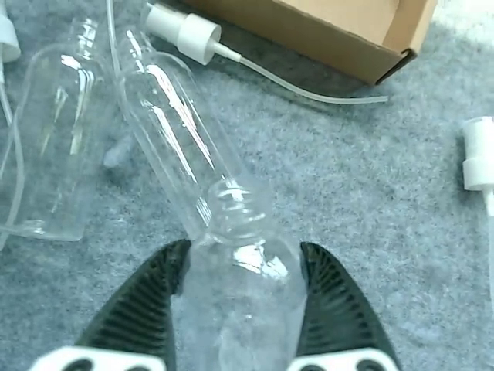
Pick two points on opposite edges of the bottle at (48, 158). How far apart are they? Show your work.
Physical size ≈ 12.4 cm
Endpoints: (35, 236), (73, 21)
Apparent size = √((73 - 35)² + (236 - 21)²) = 218 px
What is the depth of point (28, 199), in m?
0.188
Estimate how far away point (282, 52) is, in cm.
21.4
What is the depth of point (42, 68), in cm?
17.1
